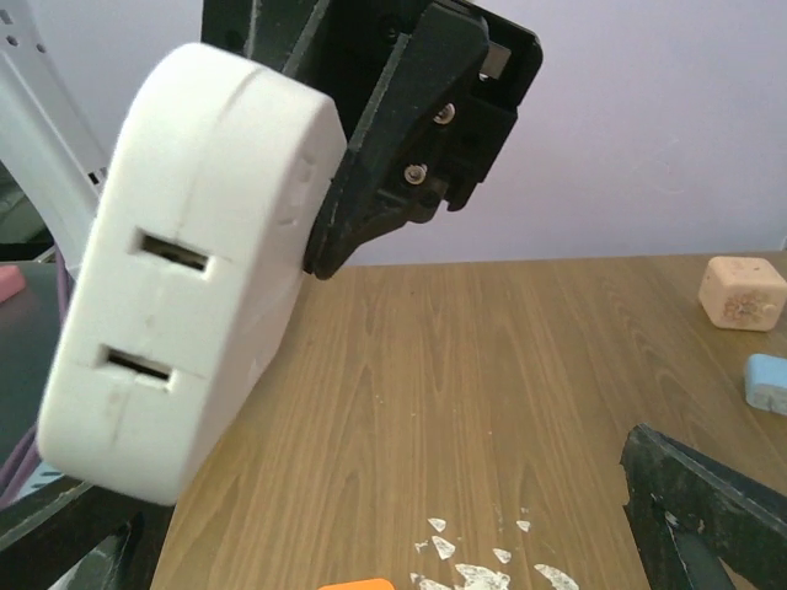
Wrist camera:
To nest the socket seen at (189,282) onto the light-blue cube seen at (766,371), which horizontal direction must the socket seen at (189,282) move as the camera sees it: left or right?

Right.

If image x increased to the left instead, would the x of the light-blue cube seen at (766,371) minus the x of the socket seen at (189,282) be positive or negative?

Negative.

